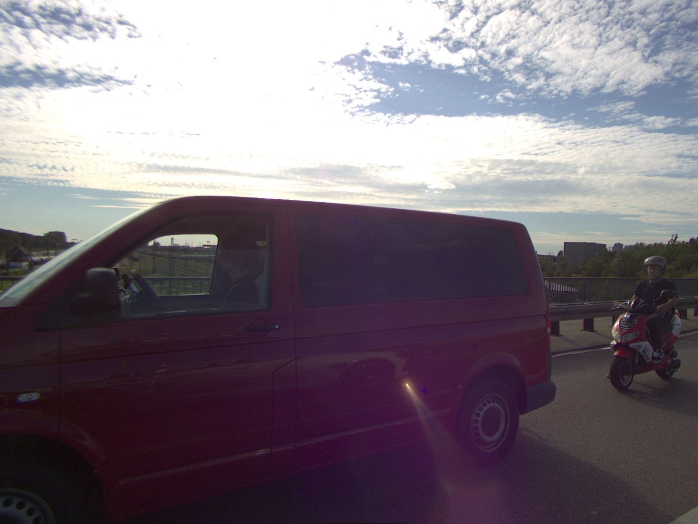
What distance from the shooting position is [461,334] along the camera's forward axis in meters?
3.14

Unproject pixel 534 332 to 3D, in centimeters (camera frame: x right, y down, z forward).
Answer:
(159, 58, 359)

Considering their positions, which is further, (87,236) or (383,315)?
(383,315)

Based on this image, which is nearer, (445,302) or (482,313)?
(445,302)

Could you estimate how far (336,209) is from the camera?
2865mm

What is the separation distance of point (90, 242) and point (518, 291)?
9.73 ft

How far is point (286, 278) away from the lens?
8.45 ft

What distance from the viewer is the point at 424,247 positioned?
3118mm

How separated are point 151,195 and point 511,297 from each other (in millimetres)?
2727

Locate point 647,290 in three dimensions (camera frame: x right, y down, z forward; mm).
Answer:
(4216, 384, 5849)

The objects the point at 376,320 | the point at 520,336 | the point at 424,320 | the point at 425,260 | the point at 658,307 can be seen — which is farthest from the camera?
the point at 658,307

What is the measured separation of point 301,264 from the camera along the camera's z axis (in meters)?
2.51

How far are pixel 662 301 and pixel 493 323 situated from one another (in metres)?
3.78

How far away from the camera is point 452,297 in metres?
3.19

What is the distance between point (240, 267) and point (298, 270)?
523mm

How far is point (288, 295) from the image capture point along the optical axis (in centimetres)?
254

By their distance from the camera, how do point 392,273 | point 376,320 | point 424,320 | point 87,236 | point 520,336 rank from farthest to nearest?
point 392,273, point 520,336, point 424,320, point 376,320, point 87,236

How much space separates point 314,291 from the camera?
2.54m

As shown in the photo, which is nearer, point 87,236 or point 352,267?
point 87,236

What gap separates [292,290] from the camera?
2.59m

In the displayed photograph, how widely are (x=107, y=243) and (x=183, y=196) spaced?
0.45 meters

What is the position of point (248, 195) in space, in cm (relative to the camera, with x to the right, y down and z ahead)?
(-62, -39, 269)

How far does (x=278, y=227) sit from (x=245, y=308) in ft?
1.65
